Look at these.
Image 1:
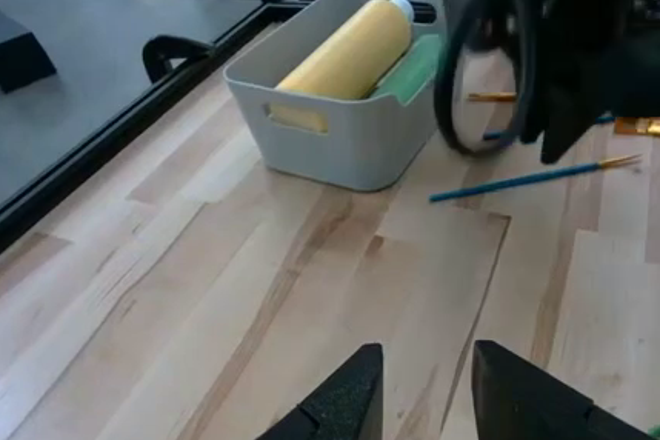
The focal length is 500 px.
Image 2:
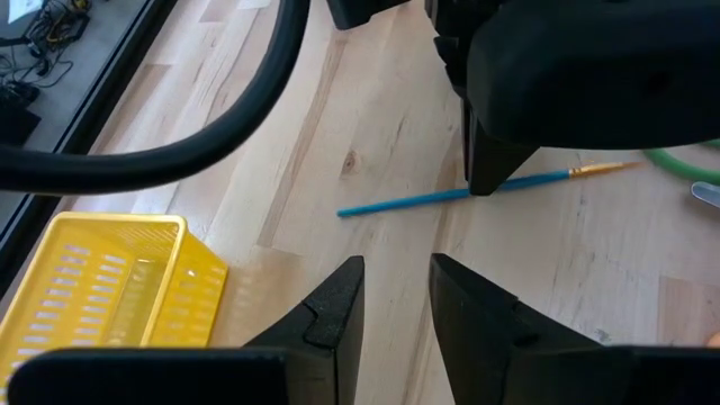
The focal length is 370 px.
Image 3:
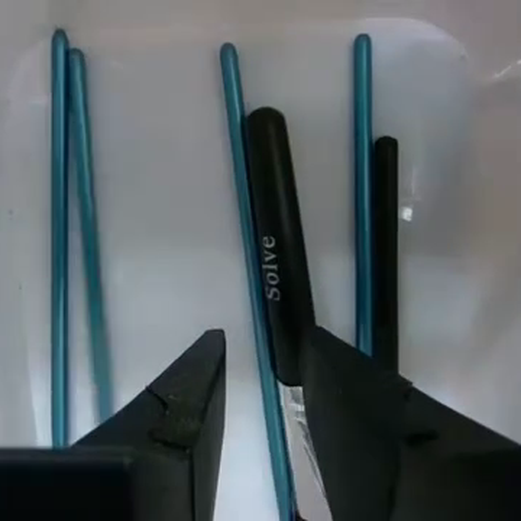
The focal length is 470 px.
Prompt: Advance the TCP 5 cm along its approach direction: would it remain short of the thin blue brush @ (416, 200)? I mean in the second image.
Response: Yes

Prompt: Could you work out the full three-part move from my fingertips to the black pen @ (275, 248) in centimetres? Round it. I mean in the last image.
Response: 0 cm to the right, 2 cm up, 1 cm forward

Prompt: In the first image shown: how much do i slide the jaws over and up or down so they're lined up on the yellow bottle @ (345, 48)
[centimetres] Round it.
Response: 4 cm to the left, 9 cm up

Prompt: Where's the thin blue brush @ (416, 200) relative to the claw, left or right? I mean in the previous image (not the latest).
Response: Right

